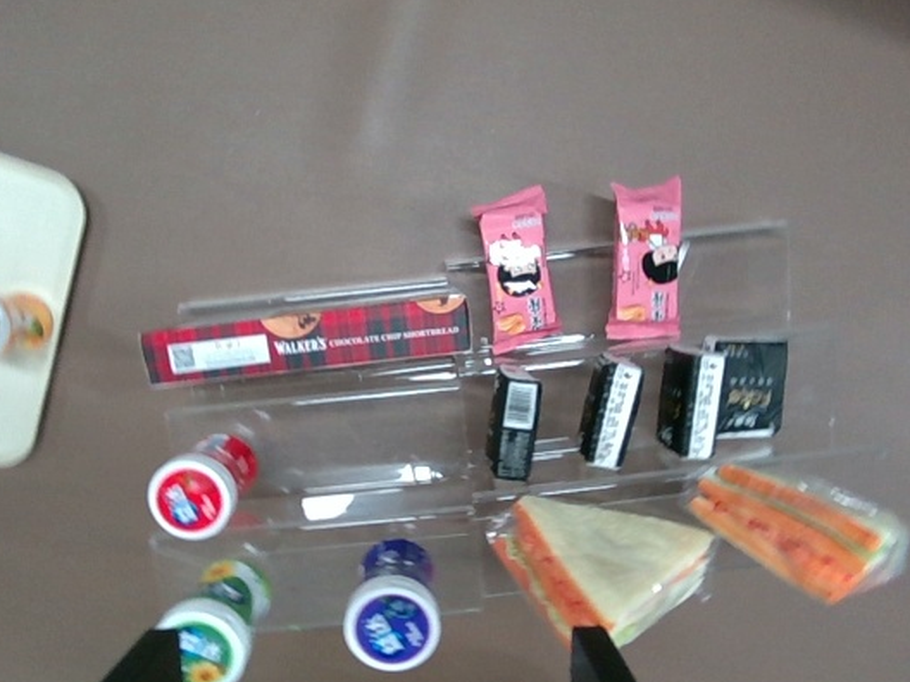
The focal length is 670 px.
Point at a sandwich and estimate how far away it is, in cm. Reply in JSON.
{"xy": [595, 567], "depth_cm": 38.9}
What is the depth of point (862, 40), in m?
0.548
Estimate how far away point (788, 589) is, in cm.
63.3
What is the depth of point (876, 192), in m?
0.568
